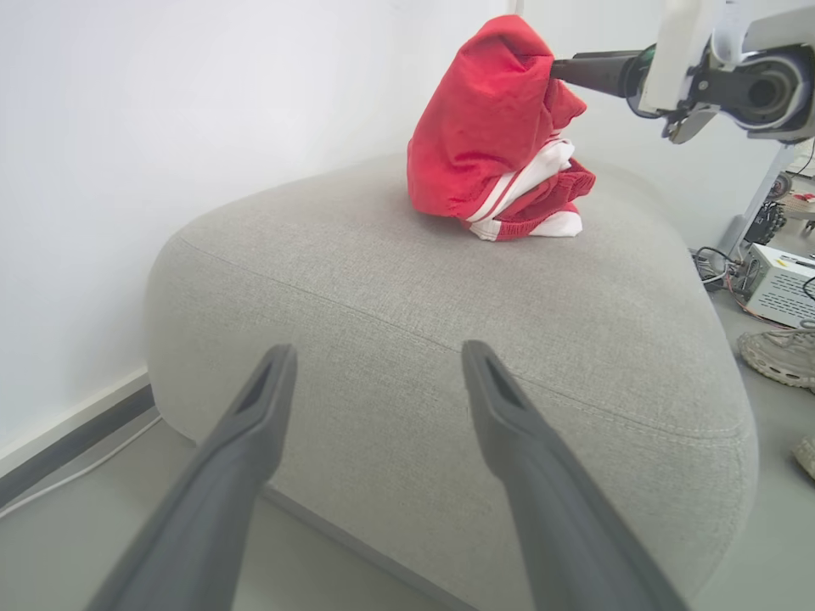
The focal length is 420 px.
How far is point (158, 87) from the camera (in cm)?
48.7
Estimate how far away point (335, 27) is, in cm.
68.2
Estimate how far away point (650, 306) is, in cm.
34.5
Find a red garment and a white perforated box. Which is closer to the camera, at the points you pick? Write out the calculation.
Red garment: pixel (497, 176), depth ≈ 37.0 cm
White perforated box: pixel (780, 270), depth ≈ 111.5 cm
Comparison: 37.0 < 111.5
Closer: red garment
